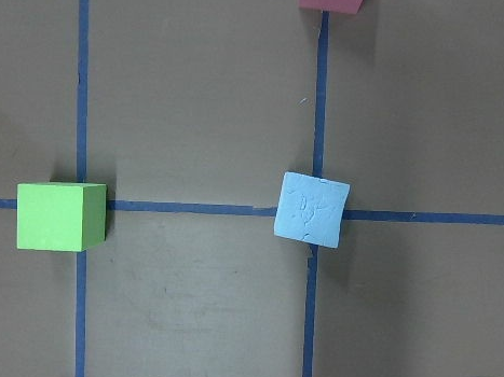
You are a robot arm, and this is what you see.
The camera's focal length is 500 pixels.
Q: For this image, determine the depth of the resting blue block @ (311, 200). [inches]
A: Maybe 18.1 in.
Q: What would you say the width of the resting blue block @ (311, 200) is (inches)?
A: Somewhere near 2.4 in.
